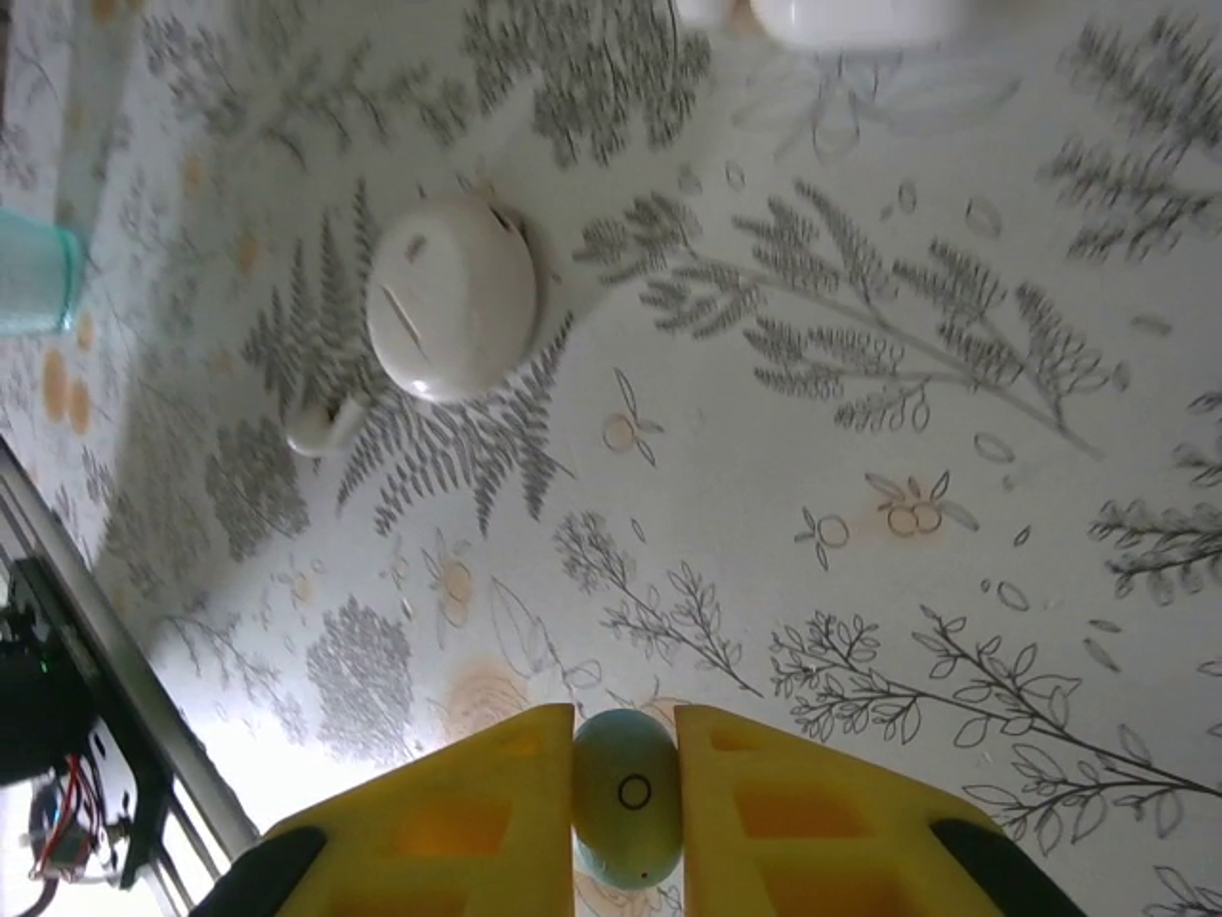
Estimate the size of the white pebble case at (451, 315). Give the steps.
Actual span ≈ 4.7 cm
Edges: (451, 199), (451, 402)
Span in the image = 402 − 199 = 203 px
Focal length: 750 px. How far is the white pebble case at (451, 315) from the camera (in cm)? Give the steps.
Depth = focal length × actual span ÷ span in the image = 750 × 4.7 ÷ 203 = 17.4 cm
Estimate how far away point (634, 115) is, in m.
0.160
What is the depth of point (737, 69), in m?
0.145
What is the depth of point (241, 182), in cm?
26.7
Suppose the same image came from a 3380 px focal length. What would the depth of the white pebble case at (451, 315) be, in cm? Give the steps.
Depth = focal length × actual span ÷ span in the image = 3380 × 4.7 ÷ 203 = 78.3 cm
